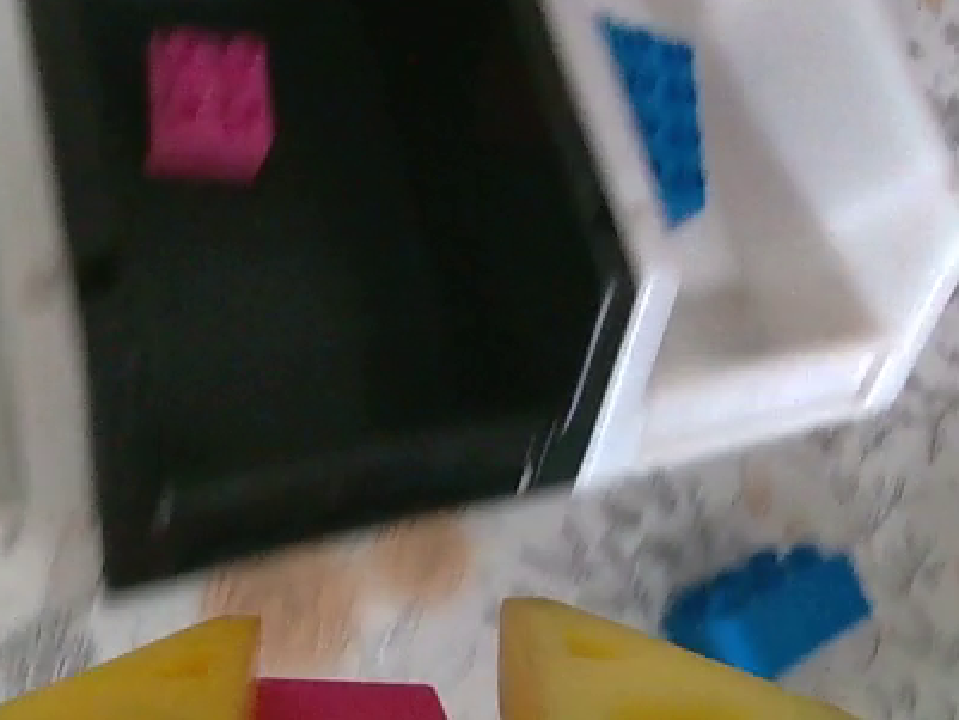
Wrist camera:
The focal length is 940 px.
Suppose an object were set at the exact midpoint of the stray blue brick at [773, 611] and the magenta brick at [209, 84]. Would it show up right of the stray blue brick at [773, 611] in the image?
no

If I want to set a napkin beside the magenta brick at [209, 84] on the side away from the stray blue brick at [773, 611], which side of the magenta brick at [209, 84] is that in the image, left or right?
left

